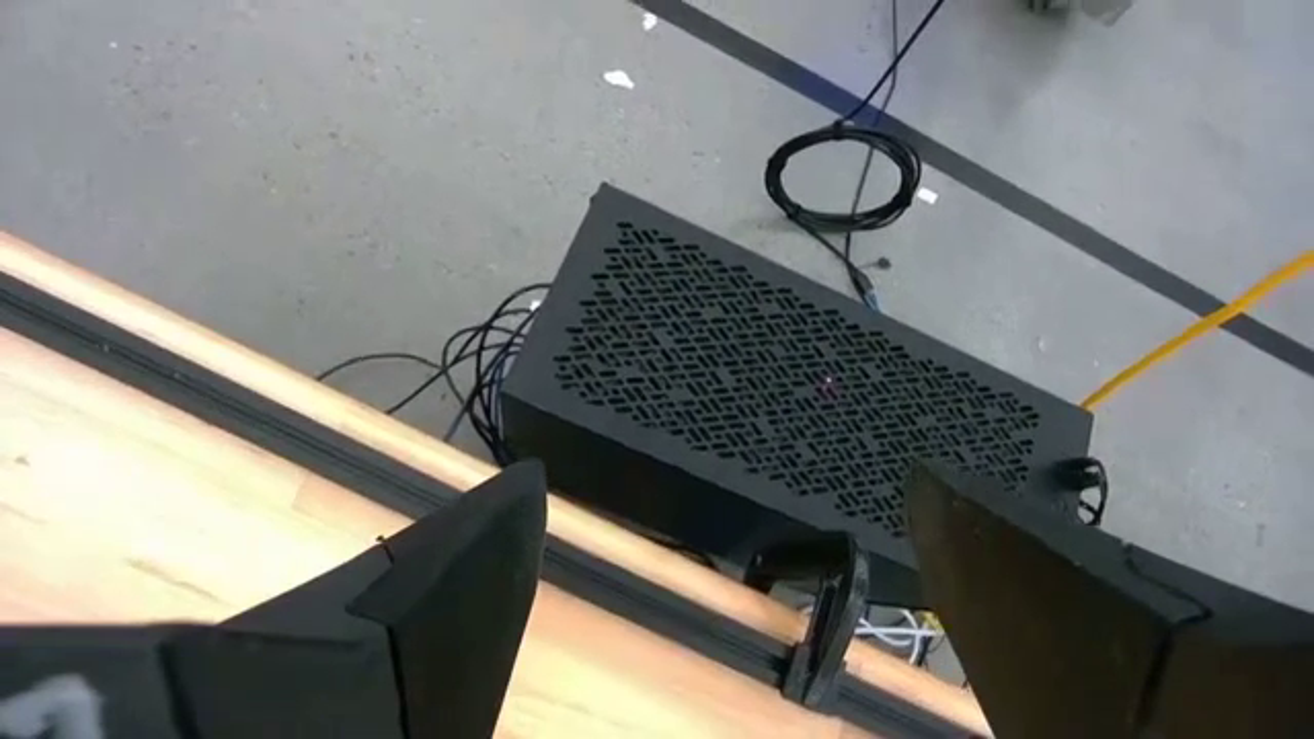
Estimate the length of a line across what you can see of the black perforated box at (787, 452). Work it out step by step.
Real size ≈ 32.4 cm
Opposite edges: (737, 559), (857, 305)
Size in pixels = sqrt((857 - 737)^2 + (559 - 305)^2) = 281 px
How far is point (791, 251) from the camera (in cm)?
139.8
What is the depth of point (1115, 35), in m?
1.775
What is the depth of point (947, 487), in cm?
9.1
